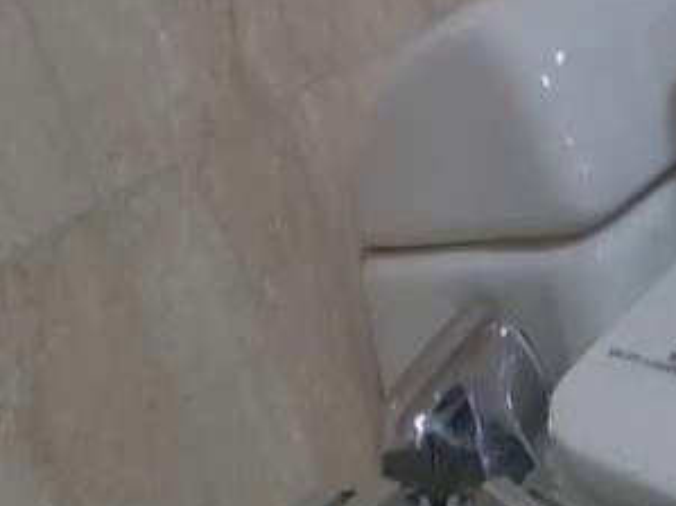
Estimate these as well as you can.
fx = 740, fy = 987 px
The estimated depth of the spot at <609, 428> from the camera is 5.6in.
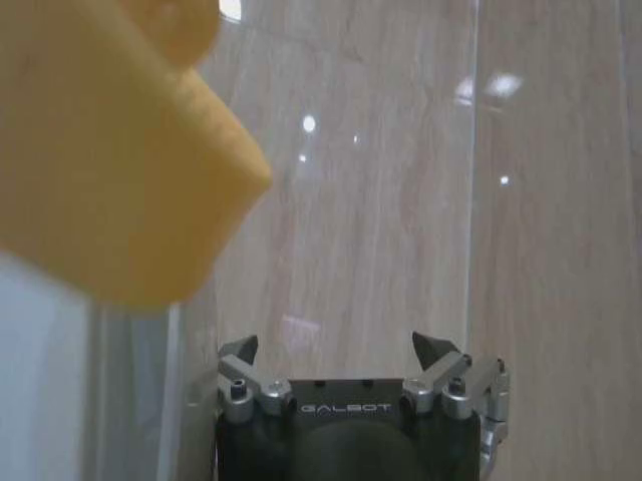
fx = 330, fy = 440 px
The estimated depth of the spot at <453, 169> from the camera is 22.5in.
